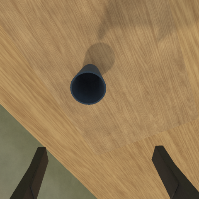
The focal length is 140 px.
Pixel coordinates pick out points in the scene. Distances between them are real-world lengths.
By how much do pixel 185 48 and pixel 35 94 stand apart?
0.40 meters

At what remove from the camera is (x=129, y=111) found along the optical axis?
406mm

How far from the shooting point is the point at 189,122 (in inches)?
16.89

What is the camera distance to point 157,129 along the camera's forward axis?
43.7cm

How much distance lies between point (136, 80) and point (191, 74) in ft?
0.45

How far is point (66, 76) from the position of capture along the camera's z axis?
1.159 feet

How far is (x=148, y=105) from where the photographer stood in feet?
1.31

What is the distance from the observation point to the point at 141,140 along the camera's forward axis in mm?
456

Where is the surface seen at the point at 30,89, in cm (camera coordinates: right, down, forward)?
(-19.2, -2.7, 36.8)

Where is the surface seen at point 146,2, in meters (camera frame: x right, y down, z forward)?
(0.097, -0.200, 0.291)

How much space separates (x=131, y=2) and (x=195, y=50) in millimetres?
183

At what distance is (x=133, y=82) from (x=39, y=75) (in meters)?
0.25

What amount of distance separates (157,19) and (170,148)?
391 mm

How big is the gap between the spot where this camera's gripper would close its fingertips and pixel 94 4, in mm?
296

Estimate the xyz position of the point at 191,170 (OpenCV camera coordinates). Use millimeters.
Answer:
(333, 261, 524)

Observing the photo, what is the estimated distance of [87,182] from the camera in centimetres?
54.8

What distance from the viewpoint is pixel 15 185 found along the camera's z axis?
54.2 centimetres

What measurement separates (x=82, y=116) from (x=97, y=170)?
0.24 metres

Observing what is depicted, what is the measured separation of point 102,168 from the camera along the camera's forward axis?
0.51 metres
